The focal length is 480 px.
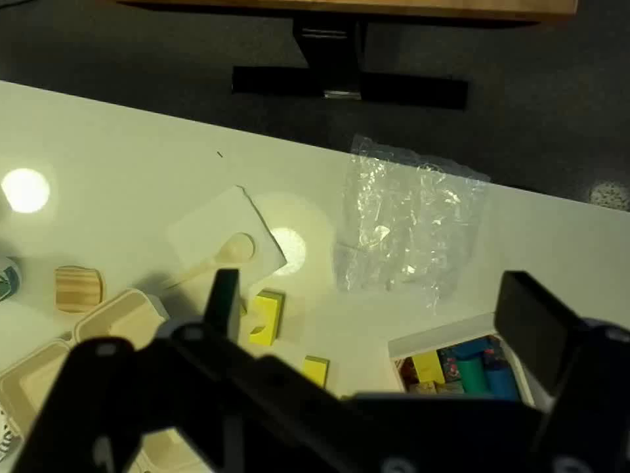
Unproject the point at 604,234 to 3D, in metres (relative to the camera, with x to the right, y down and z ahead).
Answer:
(0.325, -0.002, 0.572)

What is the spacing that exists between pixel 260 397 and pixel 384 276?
528 mm

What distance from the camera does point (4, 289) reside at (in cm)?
63.7

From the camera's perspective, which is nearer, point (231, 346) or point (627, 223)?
point (231, 346)

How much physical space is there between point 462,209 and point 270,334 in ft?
0.922

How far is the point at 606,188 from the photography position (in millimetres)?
1327

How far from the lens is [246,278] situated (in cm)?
62.6

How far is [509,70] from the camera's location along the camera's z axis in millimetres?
1333

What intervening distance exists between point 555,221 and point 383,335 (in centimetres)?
23.9

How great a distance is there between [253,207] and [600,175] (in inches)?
43.05

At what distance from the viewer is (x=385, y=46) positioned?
136.0cm

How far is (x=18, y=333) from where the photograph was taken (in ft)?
2.203

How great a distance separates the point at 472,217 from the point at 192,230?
0.351 meters

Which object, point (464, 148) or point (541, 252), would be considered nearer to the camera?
point (541, 252)

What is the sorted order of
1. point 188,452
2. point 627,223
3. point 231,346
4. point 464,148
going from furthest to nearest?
point 464,148
point 188,452
point 627,223
point 231,346

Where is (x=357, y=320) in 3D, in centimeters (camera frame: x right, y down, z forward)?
(5.3, 10.6, 61.5)

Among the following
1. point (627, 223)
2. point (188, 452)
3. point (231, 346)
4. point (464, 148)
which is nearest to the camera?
point (231, 346)

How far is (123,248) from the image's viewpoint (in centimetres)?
64.3

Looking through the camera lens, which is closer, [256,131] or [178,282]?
[178,282]

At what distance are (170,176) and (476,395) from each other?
463 mm

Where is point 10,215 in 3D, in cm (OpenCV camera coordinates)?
(-43.5, -3.0, 65.8)

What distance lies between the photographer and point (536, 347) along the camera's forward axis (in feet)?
0.469

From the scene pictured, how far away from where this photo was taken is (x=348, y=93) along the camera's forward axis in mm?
1336
